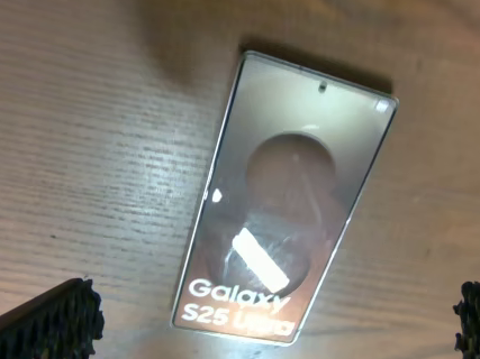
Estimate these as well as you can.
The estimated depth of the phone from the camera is 0.18 m.
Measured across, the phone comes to 0.08 m.
